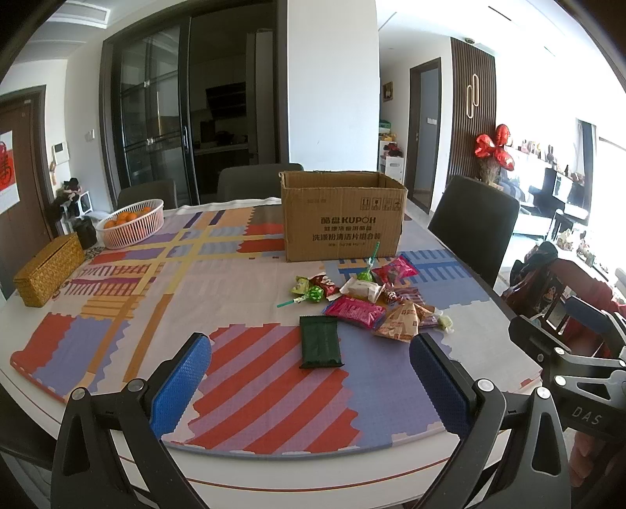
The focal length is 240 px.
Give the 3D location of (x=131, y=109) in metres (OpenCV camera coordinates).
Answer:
(-1.443, -1.269, 1.214)

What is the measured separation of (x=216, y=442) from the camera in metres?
0.184

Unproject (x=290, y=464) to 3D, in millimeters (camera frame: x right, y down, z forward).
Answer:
(-18, 189, 172)

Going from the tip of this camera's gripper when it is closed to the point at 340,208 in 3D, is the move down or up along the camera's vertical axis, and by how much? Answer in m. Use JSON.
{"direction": "up", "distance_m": 0.138}

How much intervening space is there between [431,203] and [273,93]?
7.504 ft

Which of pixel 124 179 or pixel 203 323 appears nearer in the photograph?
pixel 203 323

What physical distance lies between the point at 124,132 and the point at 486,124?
11.908 feet

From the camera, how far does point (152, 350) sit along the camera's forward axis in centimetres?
28.0

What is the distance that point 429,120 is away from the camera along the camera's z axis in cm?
281.7

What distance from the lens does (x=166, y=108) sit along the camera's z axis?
1.278m

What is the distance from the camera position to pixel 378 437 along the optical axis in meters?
0.191

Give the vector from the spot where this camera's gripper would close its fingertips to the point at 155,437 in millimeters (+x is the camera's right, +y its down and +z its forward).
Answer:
(-40, 10, -90)

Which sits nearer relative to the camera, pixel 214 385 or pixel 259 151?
pixel 214 385

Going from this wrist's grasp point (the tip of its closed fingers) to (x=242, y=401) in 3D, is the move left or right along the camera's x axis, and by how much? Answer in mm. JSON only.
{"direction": "left", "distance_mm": 75}

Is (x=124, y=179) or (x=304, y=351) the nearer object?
(x=304, y=351)

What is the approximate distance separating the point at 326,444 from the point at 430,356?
17.8 cm

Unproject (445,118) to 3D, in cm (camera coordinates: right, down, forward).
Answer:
(154.5, -167.8, 203.6)

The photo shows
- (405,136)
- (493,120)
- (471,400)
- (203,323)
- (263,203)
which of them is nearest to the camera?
(471,400)

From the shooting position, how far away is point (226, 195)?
3.056 ft

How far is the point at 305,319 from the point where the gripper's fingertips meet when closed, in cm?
21.1

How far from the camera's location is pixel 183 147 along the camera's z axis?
1.447 m

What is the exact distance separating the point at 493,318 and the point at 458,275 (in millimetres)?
134

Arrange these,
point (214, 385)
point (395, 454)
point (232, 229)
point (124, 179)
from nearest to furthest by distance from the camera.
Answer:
point (395, 454), point (214, 385), point (232, 229), point (124, 179)

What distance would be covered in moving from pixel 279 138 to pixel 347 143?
451mm

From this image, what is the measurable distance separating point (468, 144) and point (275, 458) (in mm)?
3033

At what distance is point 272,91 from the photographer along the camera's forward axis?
130.9 centimetres

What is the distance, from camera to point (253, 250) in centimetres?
52.1
